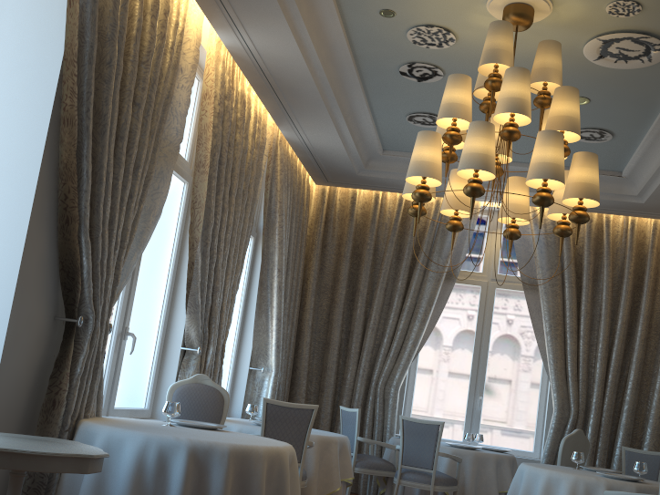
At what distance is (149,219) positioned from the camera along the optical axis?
6171mm

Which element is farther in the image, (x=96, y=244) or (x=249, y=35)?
(x=249, y=35)

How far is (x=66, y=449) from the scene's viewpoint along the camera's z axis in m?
3.89

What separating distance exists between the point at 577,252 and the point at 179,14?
651cm

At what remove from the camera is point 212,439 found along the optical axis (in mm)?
4913

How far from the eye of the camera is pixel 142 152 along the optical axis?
19.1 ft

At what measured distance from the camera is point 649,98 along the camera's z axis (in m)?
7.49

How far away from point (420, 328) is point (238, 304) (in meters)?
2.41

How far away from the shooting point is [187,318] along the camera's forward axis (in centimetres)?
736

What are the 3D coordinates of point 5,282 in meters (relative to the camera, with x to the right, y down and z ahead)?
(-1.89, 0.20, 4.77)

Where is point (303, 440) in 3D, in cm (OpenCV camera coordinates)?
(-22, 162, 671)

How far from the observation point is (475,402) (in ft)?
35.3

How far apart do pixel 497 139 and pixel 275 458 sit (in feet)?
9.92

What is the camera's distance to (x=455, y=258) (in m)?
11.0

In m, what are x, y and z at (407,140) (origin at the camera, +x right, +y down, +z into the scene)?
(0.92, -1.27, 9.70)

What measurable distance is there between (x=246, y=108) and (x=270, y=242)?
1.92 m

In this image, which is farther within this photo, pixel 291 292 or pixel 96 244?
pixel 291 292

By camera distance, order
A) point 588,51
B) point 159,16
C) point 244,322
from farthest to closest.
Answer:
point 244,322, point 588,51, point 159,16

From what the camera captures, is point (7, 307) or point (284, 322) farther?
point (284, 322)

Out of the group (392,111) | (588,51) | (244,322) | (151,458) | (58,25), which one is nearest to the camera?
(151,458)

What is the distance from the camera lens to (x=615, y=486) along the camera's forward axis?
21.9 feet

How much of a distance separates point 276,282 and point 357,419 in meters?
1.88

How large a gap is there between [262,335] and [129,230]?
425 cm
